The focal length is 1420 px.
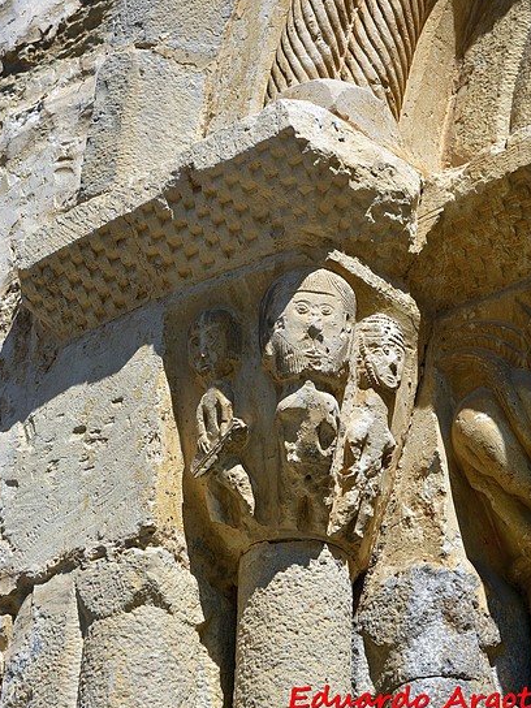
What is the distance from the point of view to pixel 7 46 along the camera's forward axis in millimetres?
4362

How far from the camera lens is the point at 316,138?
300 cm

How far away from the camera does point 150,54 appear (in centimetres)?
366

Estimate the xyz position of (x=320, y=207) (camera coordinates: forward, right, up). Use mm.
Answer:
(3024, 118, 313)

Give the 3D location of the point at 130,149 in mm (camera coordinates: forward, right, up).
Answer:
(3474, -331, 503)

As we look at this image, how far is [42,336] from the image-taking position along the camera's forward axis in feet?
11.5

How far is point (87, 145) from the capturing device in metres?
3.60

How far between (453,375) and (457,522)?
358mm

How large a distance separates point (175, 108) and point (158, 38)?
274 millimetres

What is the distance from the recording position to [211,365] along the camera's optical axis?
302 centimetres

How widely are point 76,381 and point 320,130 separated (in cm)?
82

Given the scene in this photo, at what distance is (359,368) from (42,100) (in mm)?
1549

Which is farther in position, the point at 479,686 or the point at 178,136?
the point at 178,136

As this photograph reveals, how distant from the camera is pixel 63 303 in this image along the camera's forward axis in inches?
133

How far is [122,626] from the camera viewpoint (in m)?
2.85

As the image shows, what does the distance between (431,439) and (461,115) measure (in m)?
0.84

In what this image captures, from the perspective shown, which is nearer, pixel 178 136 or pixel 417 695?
pixel 417 695

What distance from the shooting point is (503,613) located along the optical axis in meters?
3.04

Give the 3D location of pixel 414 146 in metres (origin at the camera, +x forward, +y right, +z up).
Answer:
(3.37, 0.36, 0.50)

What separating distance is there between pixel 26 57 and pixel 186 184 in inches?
54.1
